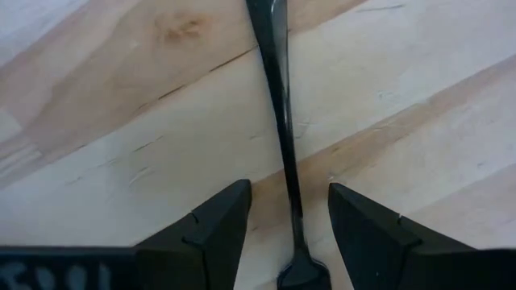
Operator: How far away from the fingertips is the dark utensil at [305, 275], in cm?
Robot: about 3.3 centimetres
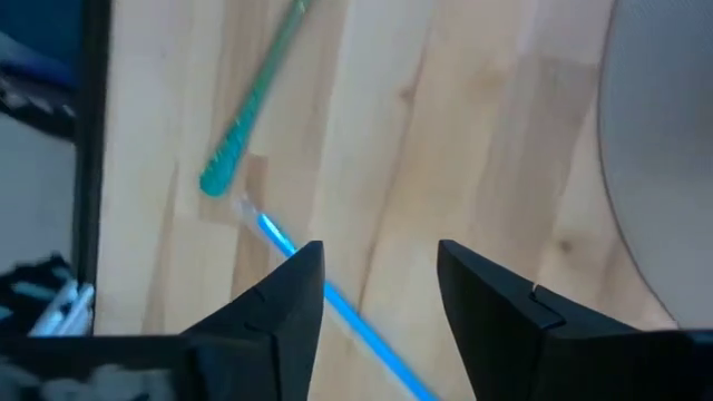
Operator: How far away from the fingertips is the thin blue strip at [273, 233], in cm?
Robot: about 12.7 centimetres
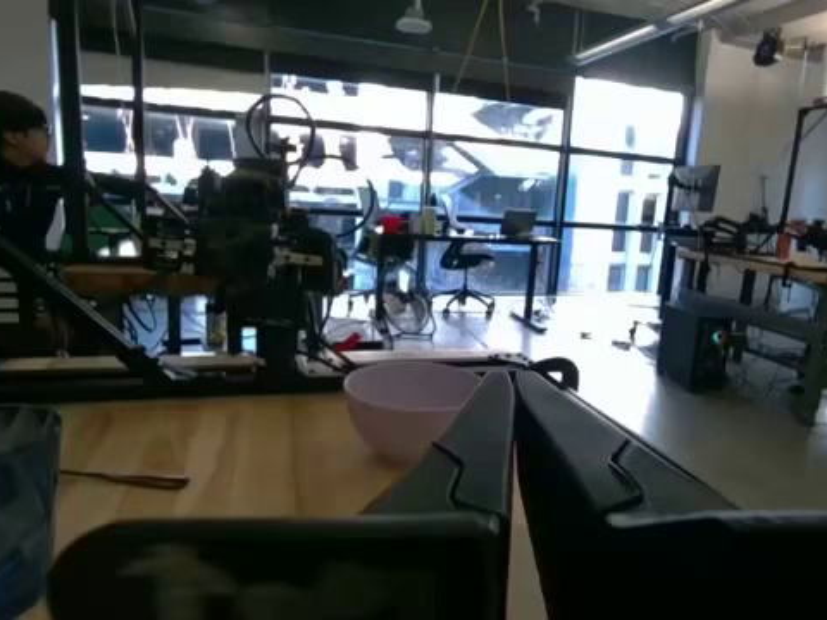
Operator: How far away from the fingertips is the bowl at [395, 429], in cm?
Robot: about 43.9 centimetres
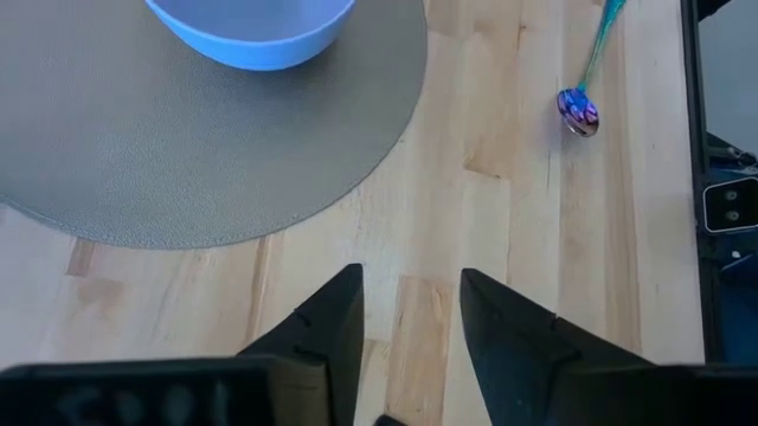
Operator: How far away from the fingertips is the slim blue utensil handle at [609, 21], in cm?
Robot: about 40.8 centimetres
